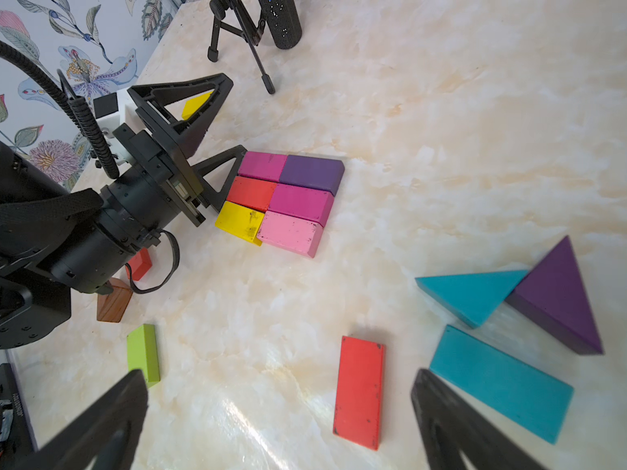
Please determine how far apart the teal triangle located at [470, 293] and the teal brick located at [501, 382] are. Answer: approx. 48 mm
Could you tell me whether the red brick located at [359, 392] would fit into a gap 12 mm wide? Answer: no
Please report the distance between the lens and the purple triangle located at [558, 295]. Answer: approx. 145 mm
